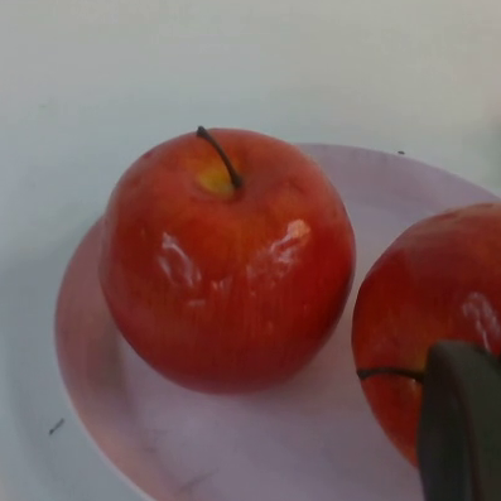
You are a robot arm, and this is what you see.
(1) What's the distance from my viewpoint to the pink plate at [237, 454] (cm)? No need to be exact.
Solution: 23 centimetres.
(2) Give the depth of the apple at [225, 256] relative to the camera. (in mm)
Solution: 206 millimetres.
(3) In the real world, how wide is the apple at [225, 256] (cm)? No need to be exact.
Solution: 7 centimetres.
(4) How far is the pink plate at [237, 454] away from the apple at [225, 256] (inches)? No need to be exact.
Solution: 3 inches.
